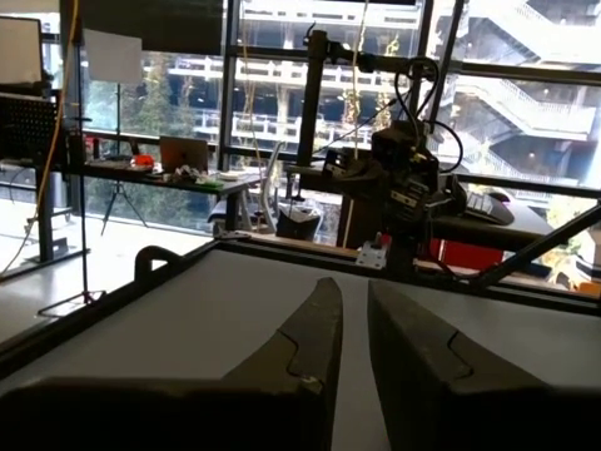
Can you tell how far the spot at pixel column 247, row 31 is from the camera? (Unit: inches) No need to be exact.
Around 127 in.
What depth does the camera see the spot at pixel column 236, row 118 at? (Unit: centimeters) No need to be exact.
The camera is 344 cm from the spot at pixel column 236, row 118.
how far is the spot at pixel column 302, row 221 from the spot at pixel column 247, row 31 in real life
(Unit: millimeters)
I'd say 1563 mm.
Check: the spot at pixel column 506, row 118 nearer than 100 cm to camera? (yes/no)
No
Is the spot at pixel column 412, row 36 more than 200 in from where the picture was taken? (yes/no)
No
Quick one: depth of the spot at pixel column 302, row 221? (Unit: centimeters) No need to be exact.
Looks like 319 cm.
